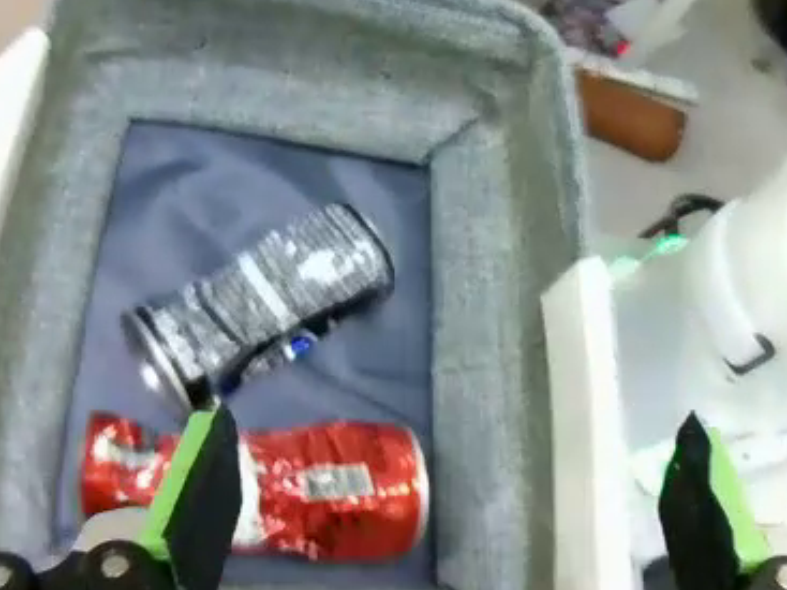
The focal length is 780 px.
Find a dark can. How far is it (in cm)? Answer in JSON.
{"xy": [249, 318], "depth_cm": 32.3}
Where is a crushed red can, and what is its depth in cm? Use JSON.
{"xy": [335, 490], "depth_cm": 27.9}
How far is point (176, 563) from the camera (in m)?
0.108
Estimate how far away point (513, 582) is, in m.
0.295
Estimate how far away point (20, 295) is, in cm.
28.1
